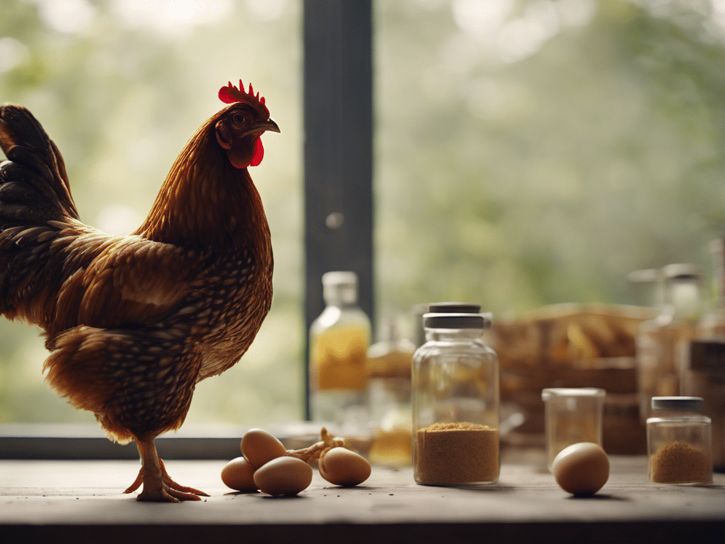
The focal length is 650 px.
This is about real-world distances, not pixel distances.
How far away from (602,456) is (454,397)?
24 centimetres

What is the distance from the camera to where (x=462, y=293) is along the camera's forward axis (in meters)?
1.64

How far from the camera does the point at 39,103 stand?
1.55 m

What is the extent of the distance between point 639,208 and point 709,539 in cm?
121

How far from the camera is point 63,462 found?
1.34 meters

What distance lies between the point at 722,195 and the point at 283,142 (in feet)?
3.67

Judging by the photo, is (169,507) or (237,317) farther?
(237,317)

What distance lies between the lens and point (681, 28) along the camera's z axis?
1680 mm

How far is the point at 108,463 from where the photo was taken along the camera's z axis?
4.34 feet

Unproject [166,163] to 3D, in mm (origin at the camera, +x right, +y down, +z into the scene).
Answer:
(-481, -265, 1557)

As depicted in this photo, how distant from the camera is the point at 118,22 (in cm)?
156

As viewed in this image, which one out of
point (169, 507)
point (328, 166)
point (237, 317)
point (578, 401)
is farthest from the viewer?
point (328, 166)

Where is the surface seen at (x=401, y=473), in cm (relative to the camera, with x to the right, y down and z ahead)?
(7, 35, 111)

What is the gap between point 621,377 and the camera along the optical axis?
4.46 ft

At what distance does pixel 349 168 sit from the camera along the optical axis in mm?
1539

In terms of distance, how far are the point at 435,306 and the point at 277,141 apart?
0.74m

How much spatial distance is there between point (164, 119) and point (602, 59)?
1.12 m

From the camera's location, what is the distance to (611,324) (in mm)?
1436

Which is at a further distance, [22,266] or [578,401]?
[578,401]

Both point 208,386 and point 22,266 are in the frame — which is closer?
point 22,266

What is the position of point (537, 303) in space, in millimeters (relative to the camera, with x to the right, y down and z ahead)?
(446, 81, 1679)

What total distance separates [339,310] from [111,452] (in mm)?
592

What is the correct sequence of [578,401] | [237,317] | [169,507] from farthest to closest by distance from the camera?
[578,401] > [237,317] > [169,507]
